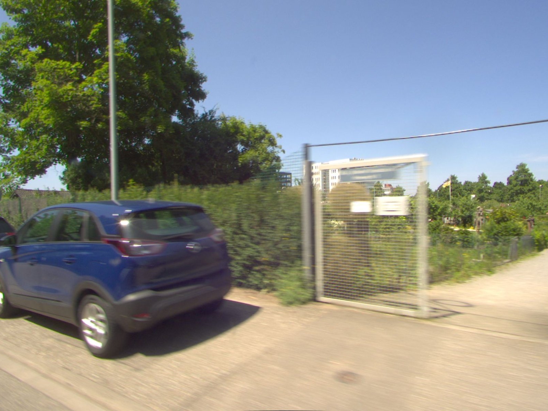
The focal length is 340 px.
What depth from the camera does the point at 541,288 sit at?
895cm

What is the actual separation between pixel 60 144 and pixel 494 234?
27.9m

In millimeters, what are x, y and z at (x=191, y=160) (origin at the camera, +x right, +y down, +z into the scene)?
(-4494, -2370, 18612)

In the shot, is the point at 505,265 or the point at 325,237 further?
the point at 505,265

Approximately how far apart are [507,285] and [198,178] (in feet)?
49.8

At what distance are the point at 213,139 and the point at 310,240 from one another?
15472 mm

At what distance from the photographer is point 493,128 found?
374 centimetres

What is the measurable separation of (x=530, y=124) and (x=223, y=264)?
3.80 meters

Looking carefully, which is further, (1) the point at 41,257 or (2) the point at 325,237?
(2) the point at 325,237

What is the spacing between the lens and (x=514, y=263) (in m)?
15.2

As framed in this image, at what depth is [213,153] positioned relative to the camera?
1949cm

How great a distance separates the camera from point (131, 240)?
346 cm

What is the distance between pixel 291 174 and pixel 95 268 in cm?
294

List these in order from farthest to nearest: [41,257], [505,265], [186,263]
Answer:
[505,265] → [41,257] → [186,263]

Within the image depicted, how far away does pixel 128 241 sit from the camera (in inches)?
133

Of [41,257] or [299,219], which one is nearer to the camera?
[41,257]

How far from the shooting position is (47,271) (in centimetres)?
396

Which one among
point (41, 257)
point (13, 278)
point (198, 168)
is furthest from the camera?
point (198, 168)

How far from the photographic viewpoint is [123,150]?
17.6m

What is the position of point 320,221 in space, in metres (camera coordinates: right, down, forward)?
(0.71, 0.24, 5.12)

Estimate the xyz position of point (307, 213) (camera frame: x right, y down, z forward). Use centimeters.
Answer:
(52, 11, 511)

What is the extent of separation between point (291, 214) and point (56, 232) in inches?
127

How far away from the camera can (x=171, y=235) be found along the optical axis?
3998 millimetres
